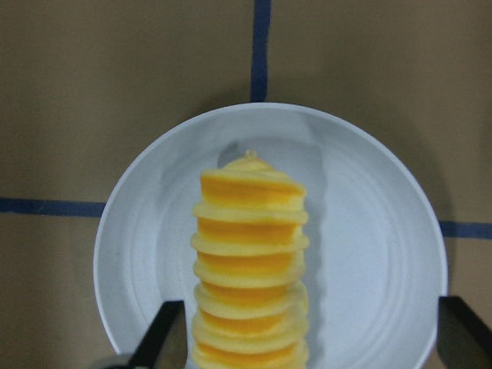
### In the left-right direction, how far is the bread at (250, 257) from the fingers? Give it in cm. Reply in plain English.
2.6 centimetres to the left, roughly.

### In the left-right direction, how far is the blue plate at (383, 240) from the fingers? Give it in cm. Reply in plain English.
5.1 centimetres to the right, roughly.

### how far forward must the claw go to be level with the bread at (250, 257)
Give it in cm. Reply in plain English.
5.2 centimetres more.

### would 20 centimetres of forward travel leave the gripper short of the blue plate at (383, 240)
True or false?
false

